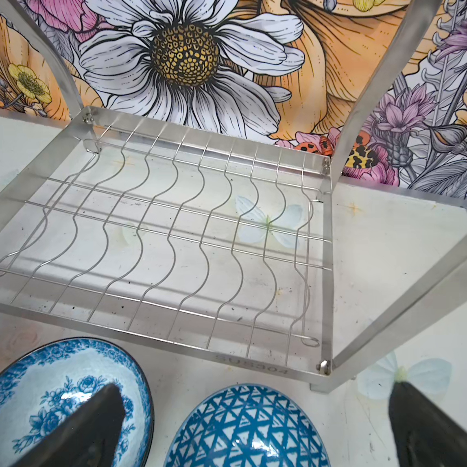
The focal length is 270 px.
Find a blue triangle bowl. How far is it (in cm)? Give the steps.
Location: (249, 432)
Endpoints: (180, 427), (315, 427)
Span in pixels = 315 - 180 = 135 px
True span: about 9.9 cm
Distance from the camera = focal length * true span / span in pixels = 270 * 9.9 / 135 = 19.8 cm
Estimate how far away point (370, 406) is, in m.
0.281
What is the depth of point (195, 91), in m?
0.434
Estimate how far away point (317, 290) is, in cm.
35.0
